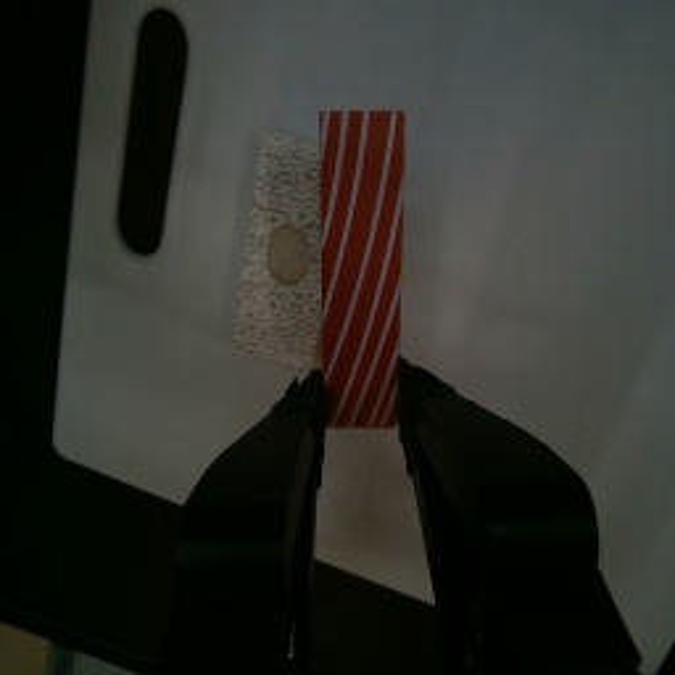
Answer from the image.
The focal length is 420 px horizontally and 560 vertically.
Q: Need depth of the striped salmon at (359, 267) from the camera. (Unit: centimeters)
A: 13.0cm
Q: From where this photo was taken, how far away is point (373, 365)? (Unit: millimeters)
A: 136mm
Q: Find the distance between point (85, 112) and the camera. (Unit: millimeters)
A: 188mm
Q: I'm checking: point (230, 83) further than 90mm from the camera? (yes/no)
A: Yes
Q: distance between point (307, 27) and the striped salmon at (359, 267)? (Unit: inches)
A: 3.7in
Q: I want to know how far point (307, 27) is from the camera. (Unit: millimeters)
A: 174mm
